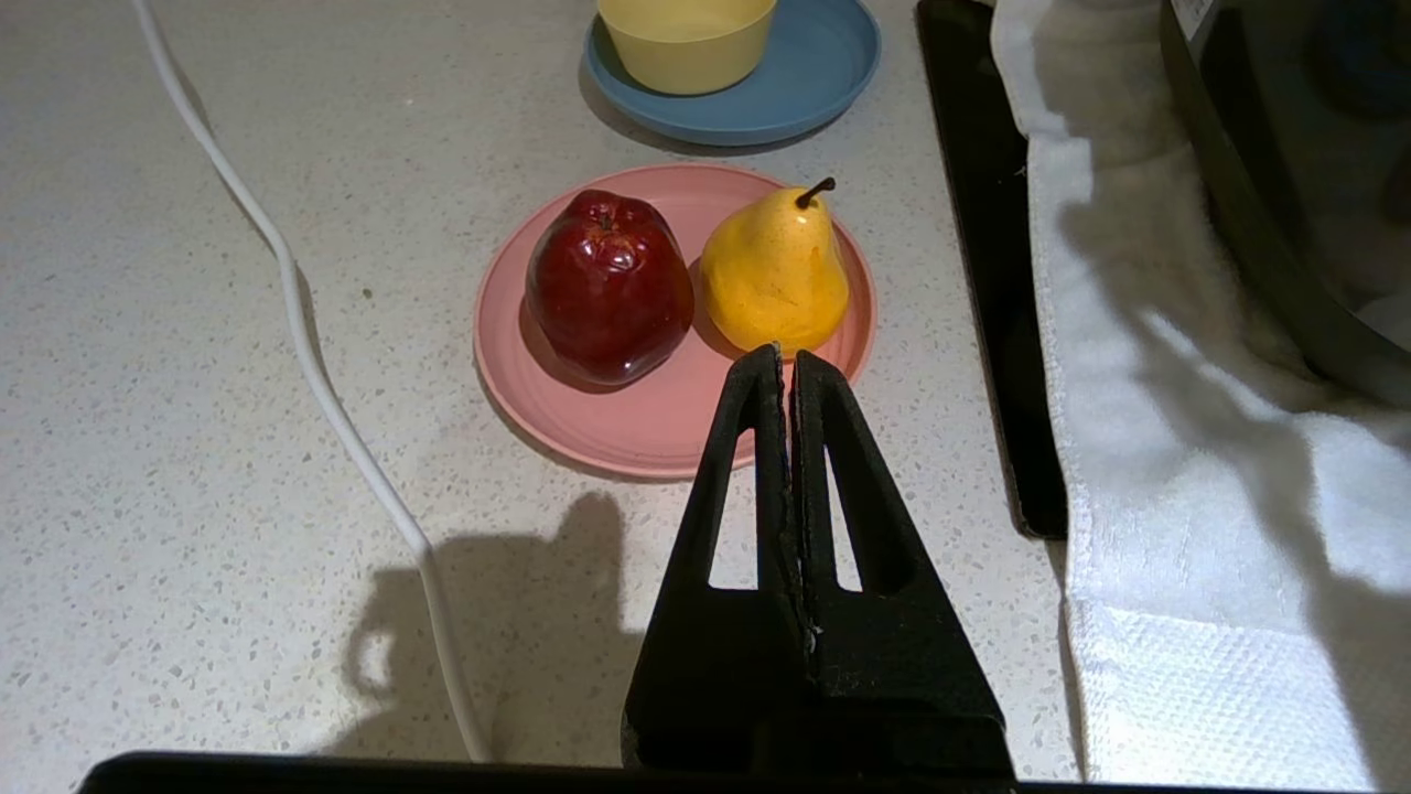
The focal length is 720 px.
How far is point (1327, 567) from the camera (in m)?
0.31
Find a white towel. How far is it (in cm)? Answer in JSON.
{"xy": [1237, 470], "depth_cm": 32.9}
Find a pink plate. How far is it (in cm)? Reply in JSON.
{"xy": [629, 431], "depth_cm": 35.0}
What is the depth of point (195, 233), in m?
0.43
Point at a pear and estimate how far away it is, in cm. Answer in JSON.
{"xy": [772, 268], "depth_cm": 31.8}
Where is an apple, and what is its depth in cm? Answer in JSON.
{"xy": [610, 299], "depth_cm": 30.4}
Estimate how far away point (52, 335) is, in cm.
39.1
